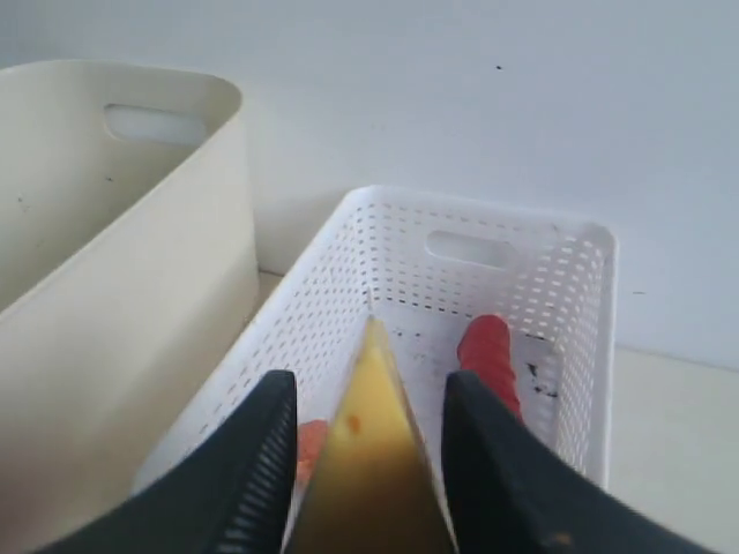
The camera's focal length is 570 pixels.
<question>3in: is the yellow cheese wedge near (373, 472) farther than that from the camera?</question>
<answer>Yep.</answer>
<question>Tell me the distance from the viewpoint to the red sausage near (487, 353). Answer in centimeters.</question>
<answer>I'd say 30.3cm.</answer>
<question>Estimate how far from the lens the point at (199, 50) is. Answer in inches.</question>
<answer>That's 12.8in.</answer>
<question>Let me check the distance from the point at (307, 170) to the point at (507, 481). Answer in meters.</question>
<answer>roughly 0.286m</answer>
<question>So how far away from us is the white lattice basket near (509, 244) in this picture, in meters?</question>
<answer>0.318m, roughly.</answer>
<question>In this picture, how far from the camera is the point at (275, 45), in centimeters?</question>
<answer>It's 30.6cm away.</answer>
